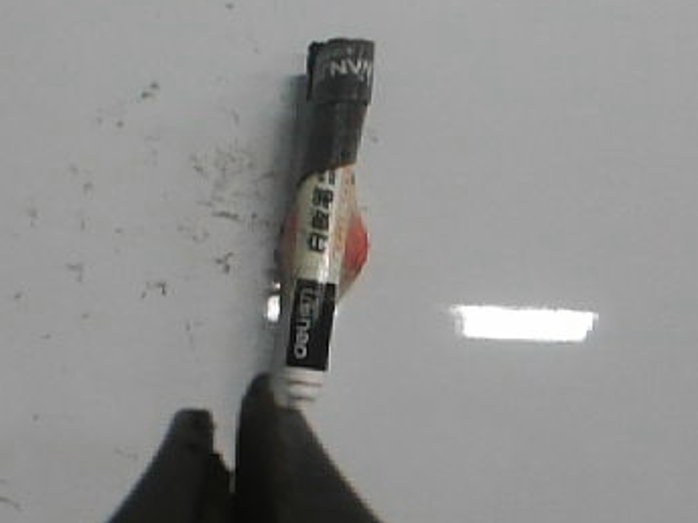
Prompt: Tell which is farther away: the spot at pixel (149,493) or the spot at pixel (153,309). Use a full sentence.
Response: Of the two, the spot at pixel (149,493) and the spot at pixel (153,309), the farther is the spot at pixel (153,309).

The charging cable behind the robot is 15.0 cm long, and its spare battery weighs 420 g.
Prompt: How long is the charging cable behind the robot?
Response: 15.0 cm

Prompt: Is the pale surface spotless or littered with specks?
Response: It is littered with small dark specks, mostly on the left side.

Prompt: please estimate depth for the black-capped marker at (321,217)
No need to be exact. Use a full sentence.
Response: From the viewpoint of this photo, the black-capped marker at (321,217) is 32 centimeters away.

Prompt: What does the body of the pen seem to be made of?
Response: Plastic

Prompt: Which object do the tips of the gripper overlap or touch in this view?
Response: The gripper tips meet the lower end of a marker pen.

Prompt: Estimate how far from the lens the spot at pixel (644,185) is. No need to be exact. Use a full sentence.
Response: Looking through the camera, the spot at pixel (644,185) is about 37 centimeters away.

